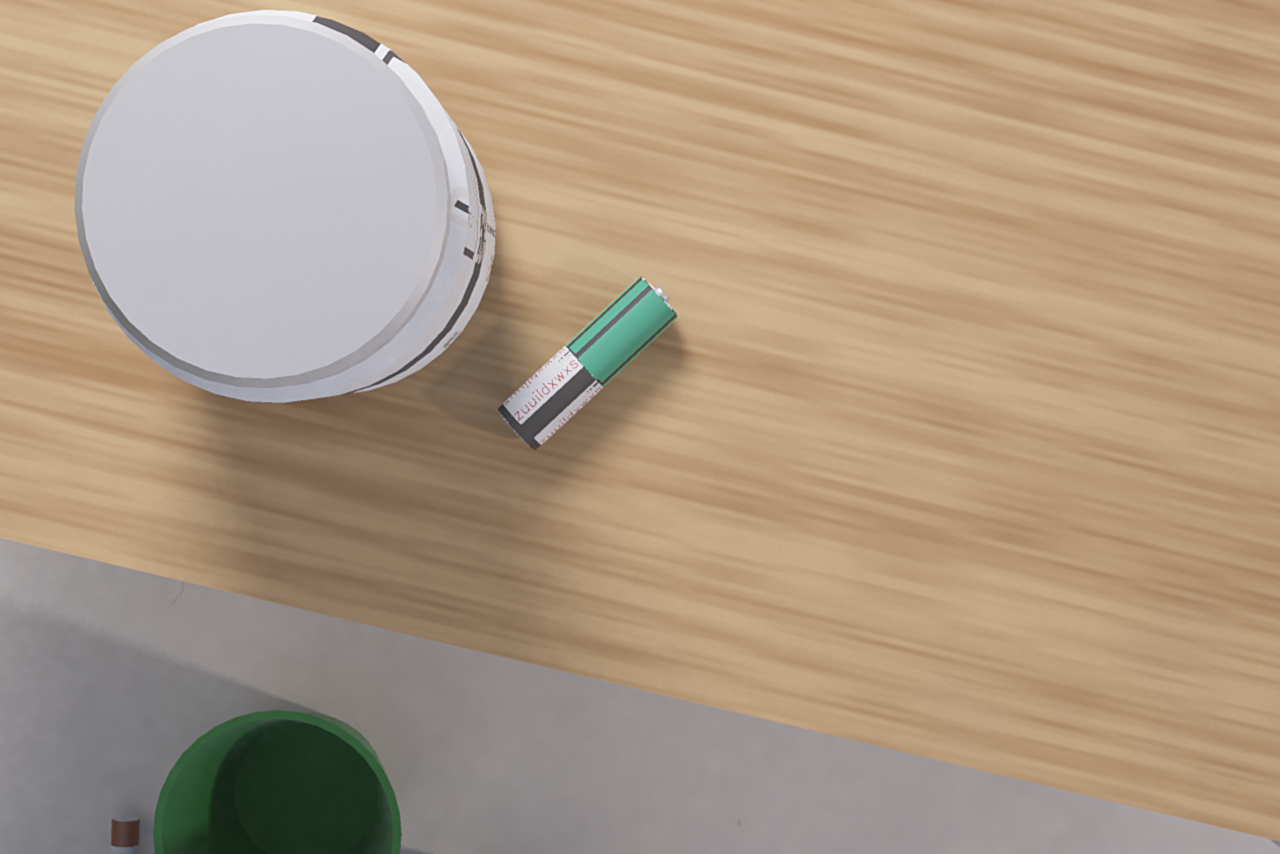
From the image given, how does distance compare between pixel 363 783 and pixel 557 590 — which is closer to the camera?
pixel 557 590

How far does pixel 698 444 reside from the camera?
0.65m

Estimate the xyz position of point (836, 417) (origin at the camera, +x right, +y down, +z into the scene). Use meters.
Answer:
(0.050, -0.002, 0.650)

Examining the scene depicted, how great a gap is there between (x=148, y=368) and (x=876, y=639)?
199 mm

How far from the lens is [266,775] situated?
95.6 cm

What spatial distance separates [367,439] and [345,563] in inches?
1.27

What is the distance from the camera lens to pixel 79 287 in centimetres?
64.8

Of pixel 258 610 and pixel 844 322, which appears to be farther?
pixel 258 610

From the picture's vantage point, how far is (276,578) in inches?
25.60

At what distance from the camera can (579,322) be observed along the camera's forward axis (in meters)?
0.65

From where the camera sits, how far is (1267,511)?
0.65 m

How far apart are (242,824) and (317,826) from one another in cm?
2.8

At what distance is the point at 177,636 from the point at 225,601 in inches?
0.88

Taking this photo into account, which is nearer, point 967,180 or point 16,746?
point 967,180

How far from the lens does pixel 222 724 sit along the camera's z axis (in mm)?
876

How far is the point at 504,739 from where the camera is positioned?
3.151 feet

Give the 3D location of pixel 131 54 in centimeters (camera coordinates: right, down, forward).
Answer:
(-12.9, -9.5, 64.6)
